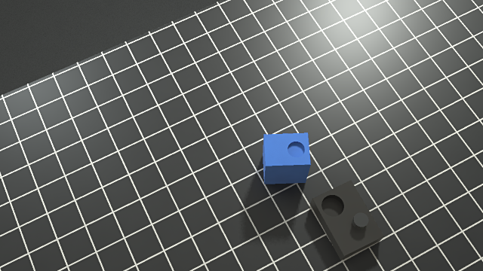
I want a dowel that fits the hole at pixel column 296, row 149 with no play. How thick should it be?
approx. 2.3 cm
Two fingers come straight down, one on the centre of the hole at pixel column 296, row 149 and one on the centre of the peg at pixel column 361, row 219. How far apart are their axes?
approx. 12.4 cm
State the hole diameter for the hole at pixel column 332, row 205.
approx. 3.1 cm
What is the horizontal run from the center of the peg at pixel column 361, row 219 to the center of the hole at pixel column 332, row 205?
approx. 4.2 cm
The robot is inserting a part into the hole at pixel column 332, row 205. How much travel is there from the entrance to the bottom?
approx. 1.5 cm
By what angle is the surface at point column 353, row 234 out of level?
approx. 0 deg
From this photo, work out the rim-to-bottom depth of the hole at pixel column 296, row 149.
approx. 0.5 cm
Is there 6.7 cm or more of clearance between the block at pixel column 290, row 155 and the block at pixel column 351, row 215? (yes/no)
no
